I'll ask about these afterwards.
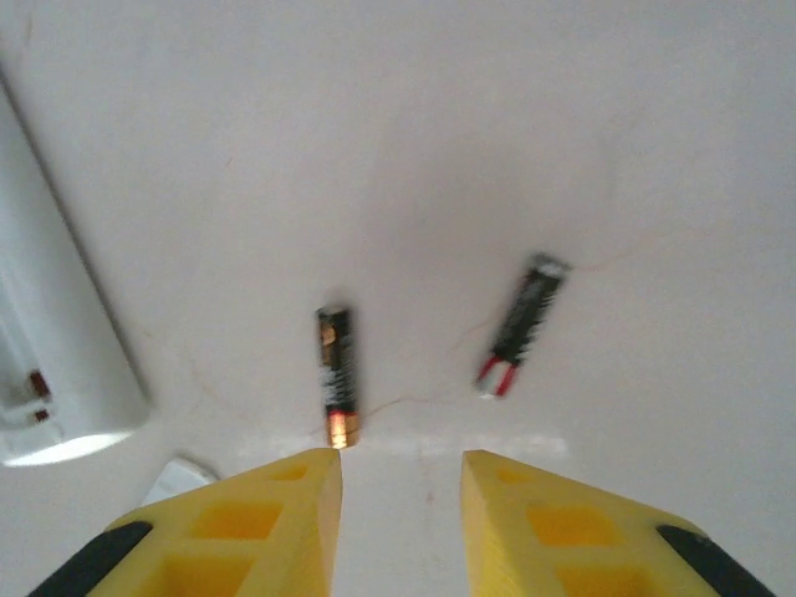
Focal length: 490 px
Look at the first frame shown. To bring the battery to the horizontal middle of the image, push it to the left.
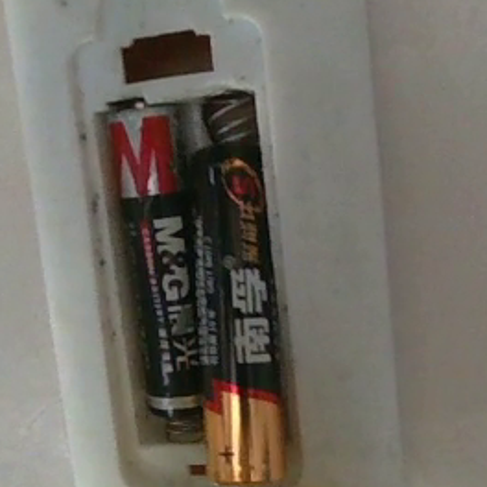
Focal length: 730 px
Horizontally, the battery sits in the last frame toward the left.
